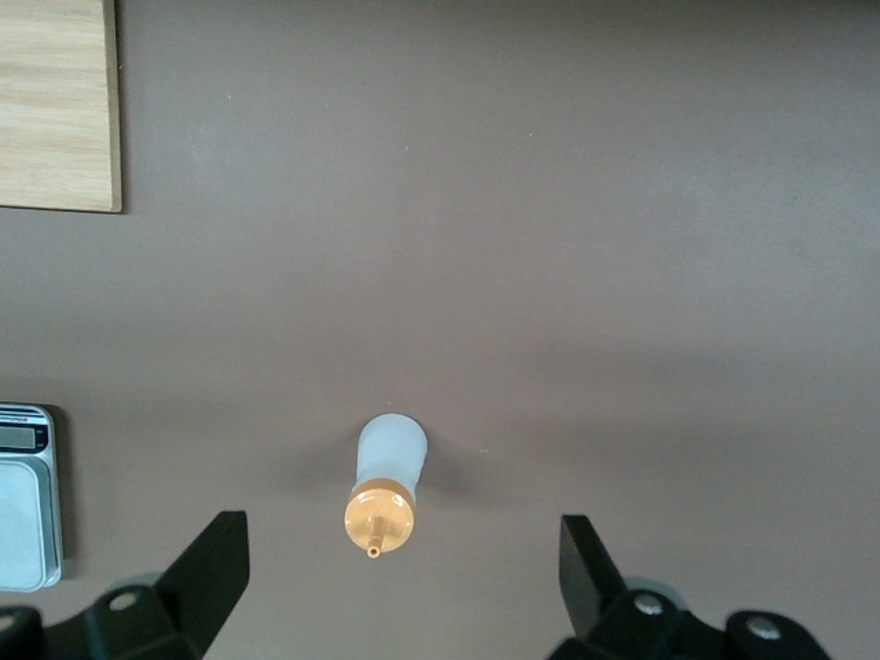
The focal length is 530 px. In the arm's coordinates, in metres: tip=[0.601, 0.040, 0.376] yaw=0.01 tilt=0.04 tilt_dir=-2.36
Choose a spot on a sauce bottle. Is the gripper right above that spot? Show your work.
Sauce bottle: pixel (384, 486)
Going straight down, the gripper lands at: (439, 338)
Error right in the picture ≈ -0.040 m
Error up in the picture ≈ -0.092 m
Picture right, in the arm's axes = (cos(yaw), sin(yaw)) = (cos(0.01), sin(0.01)) = (1.000, 0.010)
Picture up, in the arm's axes = (-sin(yaw), cos(yaw)) = (-0.010, 1.000)
Move = error right · picture right + error up · picture up = -0.040 · (1.000, 0.010) + (-0.092) · (-0.010, 1.000) = (-0.039, -0.092) m
Target = tip + move = (0.601, 0.040) + (-0.039, -0.092) = (0.562, -0.052) m
Length of the move = √((-0.039)² + (-0.092)²) = 0.100 m
Lined up (within 0.02 m)? 0.100 ≥ 0.02, so no
